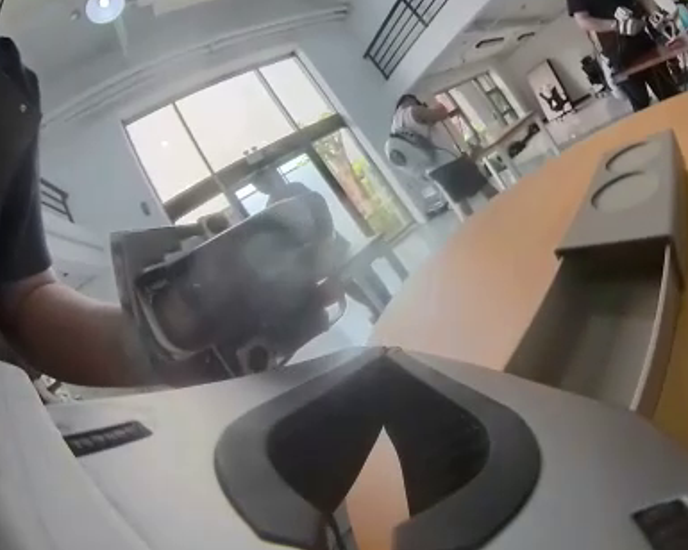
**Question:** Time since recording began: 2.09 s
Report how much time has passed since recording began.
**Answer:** 2.09 s have passed since recording began.

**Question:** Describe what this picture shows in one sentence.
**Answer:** A tilted wide-angle view from a gripper shows a wooden-toned tabletop with a grey open-topped container on it, a person's arm beside a blurry dark device on the left, and other people near tables in a bright room with large windows.

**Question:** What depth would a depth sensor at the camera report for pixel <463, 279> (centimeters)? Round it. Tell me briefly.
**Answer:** Close to 55 cm.

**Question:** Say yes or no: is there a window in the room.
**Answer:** Yes, there is a large window in the background.

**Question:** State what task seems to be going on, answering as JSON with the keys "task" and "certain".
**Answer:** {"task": "working with a grey drawer-like container on a tabletop, possibly opening or closing it", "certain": false}

